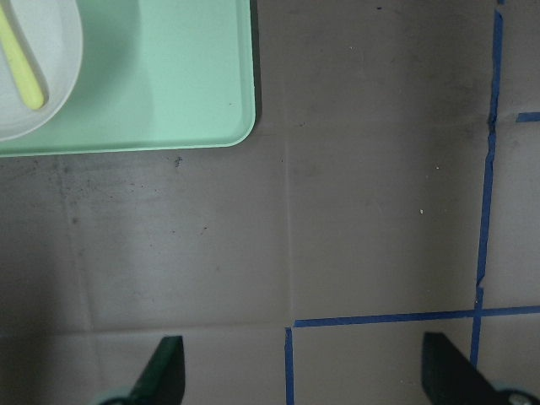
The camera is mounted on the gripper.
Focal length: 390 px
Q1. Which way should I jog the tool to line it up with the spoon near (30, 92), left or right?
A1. left

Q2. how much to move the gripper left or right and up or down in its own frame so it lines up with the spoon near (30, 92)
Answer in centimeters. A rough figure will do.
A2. left 26 cm, then up 15 cm

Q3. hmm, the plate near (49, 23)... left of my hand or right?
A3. left

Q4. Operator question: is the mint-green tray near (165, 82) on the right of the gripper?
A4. nope

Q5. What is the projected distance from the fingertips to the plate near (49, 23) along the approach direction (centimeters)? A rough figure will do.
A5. 26 cm

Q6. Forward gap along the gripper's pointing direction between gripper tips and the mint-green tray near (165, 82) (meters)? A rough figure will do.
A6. 0.27 m

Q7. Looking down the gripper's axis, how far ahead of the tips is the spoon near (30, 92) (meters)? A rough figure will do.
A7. 0.26 m

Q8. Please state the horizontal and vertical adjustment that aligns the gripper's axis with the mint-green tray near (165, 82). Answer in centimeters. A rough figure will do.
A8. left 13 cm, then up 16 cm

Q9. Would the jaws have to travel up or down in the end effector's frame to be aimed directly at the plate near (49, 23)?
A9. up

